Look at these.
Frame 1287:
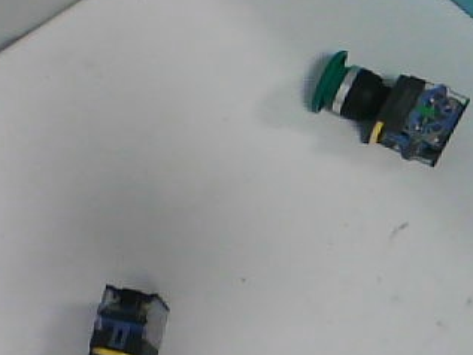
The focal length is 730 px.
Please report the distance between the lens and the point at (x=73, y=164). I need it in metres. 0.439 m
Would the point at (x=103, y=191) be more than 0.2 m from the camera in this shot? Yes
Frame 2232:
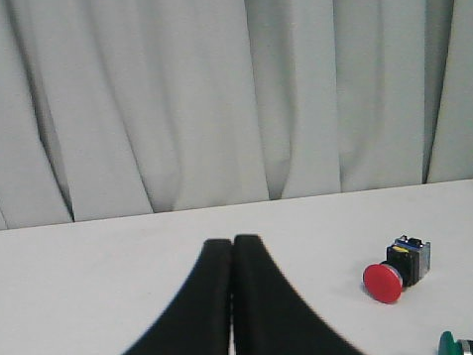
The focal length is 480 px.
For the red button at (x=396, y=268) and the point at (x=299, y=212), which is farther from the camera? The point at (x=299, y=212)
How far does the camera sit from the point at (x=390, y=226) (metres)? 0.628 m
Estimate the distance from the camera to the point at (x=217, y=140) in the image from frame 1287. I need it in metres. 0.436 m
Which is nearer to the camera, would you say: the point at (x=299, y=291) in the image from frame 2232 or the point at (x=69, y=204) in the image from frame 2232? The point at (x=299, y=291) in the image from frame 2232
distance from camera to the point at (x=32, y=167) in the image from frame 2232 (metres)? 0.673 m
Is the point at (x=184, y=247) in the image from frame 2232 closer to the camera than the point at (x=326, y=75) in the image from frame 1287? No
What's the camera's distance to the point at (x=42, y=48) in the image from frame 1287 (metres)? 0.467 m
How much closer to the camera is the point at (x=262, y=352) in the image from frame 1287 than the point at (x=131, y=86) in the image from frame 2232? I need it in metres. 0.248 m
